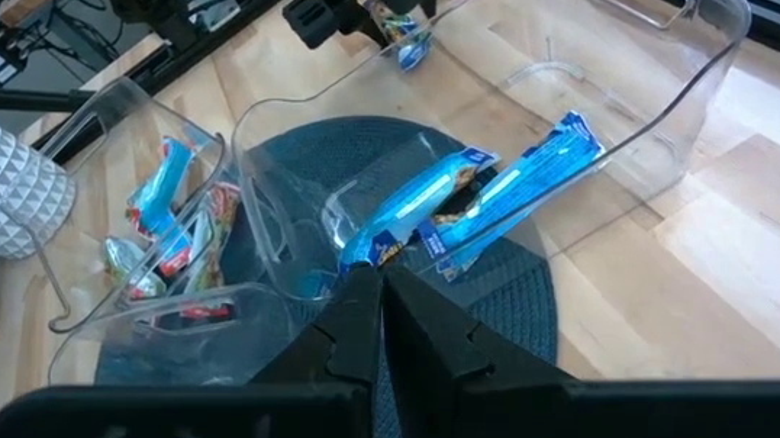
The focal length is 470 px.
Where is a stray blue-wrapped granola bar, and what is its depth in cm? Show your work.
Location: (551, 161)
Edges: (431, 256), (592, 135)
Size in pixels = sqrt((592 - 431)^2 + (256 - 135)^2) = 201 px
Physical size: about 12.9 cm
Distance = focal length * physical size / size in pixels = 470 * 12.9 / 201 = 30.2 cm
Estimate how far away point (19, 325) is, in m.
0.506
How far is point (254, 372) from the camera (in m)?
0.336
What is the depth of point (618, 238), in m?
0.279
